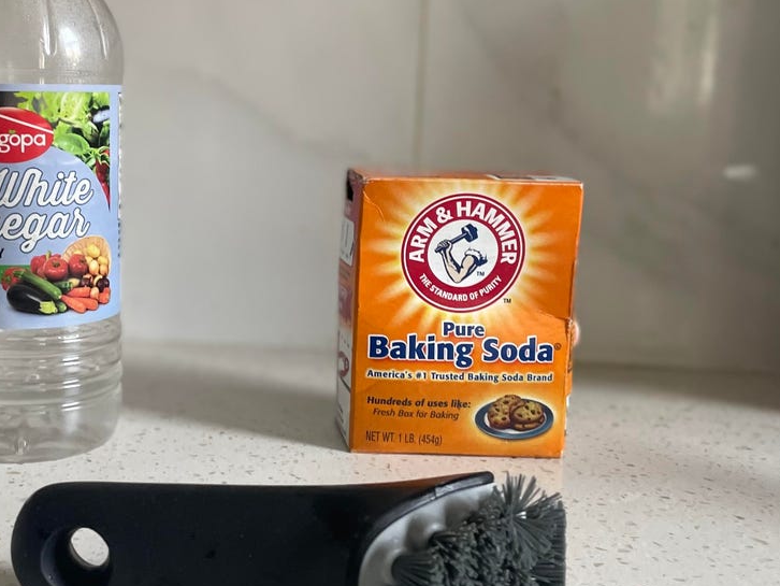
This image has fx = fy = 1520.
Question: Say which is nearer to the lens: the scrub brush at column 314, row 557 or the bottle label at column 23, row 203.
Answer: scrub brush

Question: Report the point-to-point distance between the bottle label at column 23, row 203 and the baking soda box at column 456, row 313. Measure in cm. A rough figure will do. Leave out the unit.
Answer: 20

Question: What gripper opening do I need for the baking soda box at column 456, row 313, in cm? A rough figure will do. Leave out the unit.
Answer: 11

